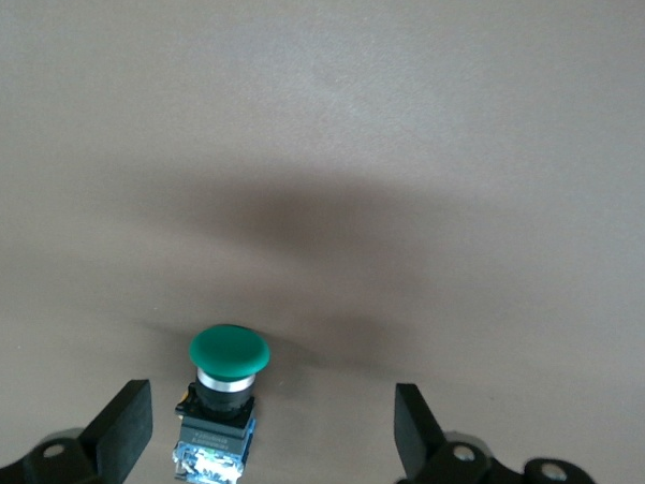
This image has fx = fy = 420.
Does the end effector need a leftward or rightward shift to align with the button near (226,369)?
Left.

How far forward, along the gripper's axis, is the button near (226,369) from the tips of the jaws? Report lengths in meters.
0.027 meters.

